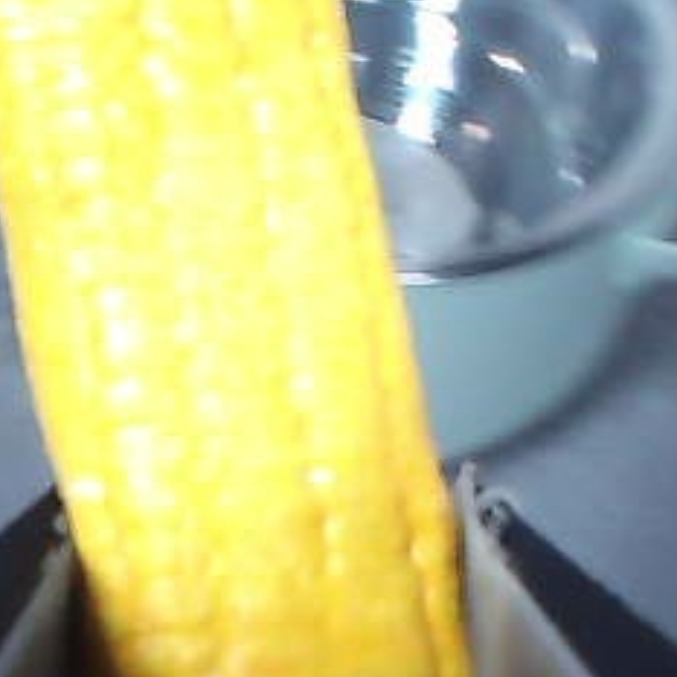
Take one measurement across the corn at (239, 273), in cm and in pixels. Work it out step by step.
Physical size: about 3.3 cm
Opposite edges: (17, 312), (387, 248)
Size in the image = sqrt((387 - 17)^2 + (312 - 248)^2) = 375 px
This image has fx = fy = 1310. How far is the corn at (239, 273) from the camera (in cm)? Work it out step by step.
Depth = focal length * physical size / size in the image = 1310 * 3.3 / 375 = 11.5 cm
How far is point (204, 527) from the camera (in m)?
0.11
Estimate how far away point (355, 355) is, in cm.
11.3
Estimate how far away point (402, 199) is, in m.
0.53
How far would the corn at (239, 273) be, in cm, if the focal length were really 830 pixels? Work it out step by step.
Depth = focal length * physical size / size in the image = 830 * 3.3 / 375 = 7.3 cm
